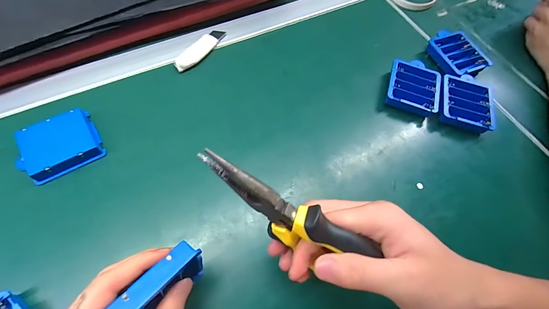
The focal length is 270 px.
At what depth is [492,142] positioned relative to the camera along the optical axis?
1.126 ft

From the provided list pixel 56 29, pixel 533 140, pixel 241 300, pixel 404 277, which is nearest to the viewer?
pixel 404 277

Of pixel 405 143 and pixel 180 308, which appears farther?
pixel 405 143

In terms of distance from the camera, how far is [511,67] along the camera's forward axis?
39.9 cm

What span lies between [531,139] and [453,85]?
0.381 feet

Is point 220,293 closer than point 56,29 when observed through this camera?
Yes

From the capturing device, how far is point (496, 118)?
34.4 cm

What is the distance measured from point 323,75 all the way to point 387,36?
0.441 ft

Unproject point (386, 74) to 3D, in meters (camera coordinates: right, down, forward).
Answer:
(0.154, -0.110, 0.379)

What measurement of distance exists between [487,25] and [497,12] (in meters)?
0.040

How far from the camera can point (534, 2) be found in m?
0.438

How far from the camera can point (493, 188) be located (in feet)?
1.033

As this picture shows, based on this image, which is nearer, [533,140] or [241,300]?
[241,300]

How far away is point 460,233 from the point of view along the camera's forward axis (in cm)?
30.4

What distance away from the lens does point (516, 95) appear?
1.230 ft

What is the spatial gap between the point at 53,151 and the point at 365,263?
0.997ft

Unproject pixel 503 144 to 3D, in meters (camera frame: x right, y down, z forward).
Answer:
(0.288, -0.012, 0.344)

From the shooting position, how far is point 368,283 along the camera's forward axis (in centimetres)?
16.1

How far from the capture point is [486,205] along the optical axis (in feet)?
1.020

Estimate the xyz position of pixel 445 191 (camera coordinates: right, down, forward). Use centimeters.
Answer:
(19.4, 4.2, 31.1)

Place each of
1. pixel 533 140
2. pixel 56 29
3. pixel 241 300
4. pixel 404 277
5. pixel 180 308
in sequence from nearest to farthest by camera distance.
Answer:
1. pixel 404 277
2. pixel 180 308
3. pixel 241 300
4. pixel 56 29
5. pixel 533 140

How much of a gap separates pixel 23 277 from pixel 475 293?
0.362 metres
